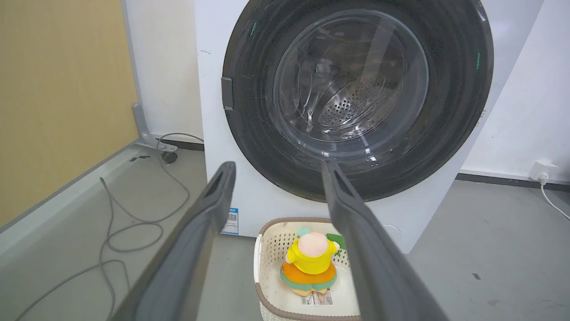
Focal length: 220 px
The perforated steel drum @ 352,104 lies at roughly 49.4 cm from the camera.
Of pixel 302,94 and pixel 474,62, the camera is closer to pixel 474,62.
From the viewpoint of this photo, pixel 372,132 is 51.2 cm away.
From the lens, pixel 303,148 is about 52.4 cm away.
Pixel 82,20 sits 69.6 cm from the camera.
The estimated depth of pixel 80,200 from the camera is 77.8 cm.
